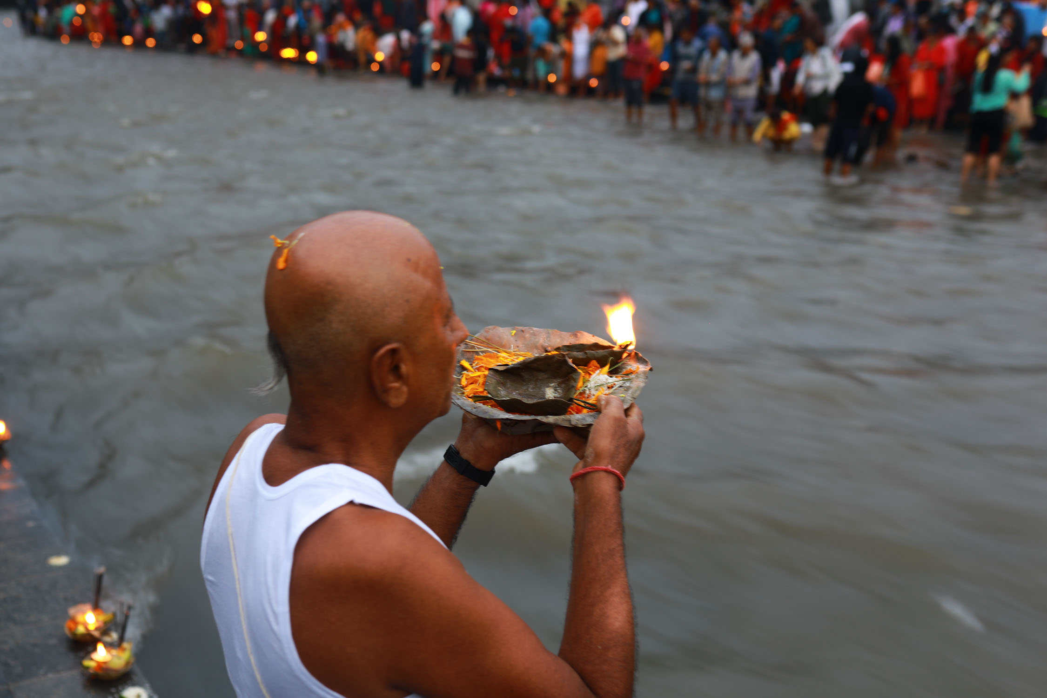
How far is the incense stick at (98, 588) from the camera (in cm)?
293.0
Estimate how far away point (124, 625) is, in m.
2.834
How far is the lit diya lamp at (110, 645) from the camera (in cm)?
269.5
